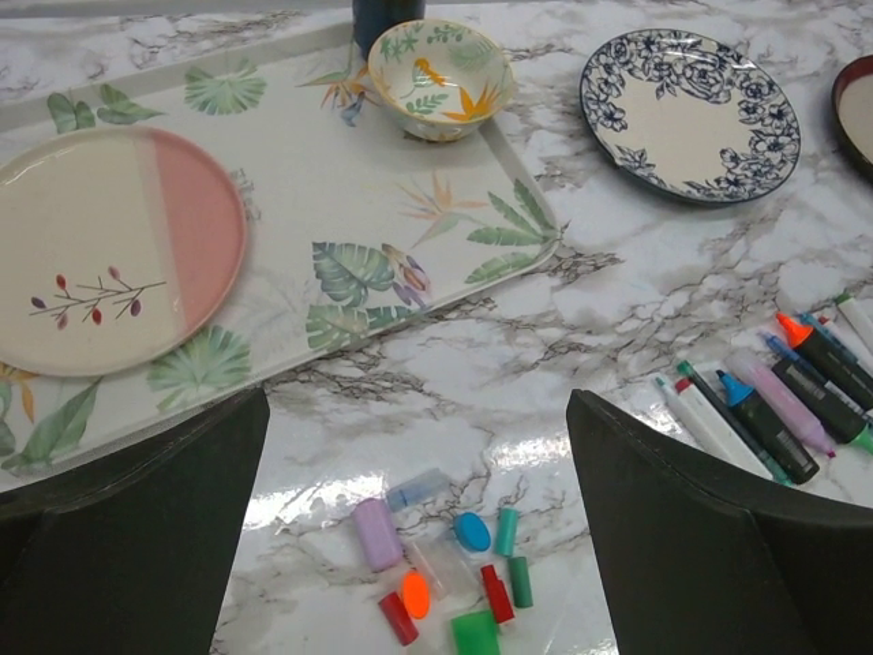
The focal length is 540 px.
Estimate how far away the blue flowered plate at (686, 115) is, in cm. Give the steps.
Physical size ≈ 21.6 cm
Opposite edges: (583, 70), (795, 161)
Apparent size = √((795 − 583)² + (161 − 70)²) = 231 px
Depth = focal length × physical size / apparent size = 540 × 21.6 / 231 = 50.5 cm
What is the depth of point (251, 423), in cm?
13.8
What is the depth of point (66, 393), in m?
0.363
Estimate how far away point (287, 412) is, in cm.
38.0
